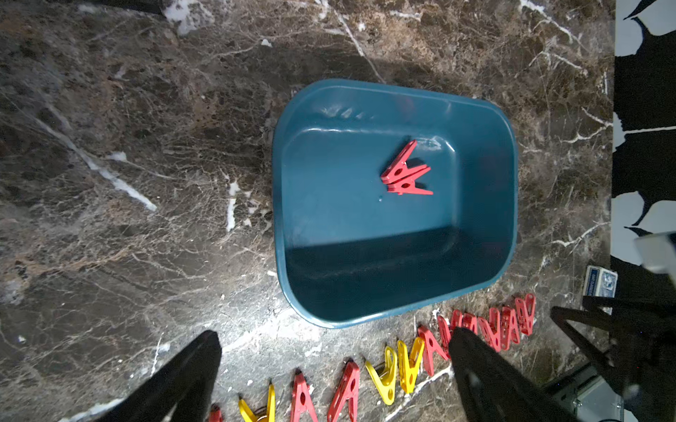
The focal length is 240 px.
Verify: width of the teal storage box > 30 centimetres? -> no
